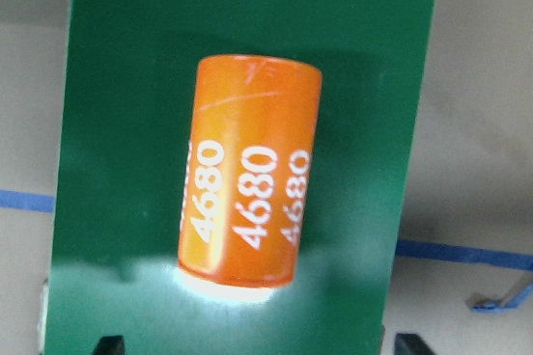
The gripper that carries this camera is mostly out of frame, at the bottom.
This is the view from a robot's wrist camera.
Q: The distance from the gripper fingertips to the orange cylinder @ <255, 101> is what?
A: 3.4 in.
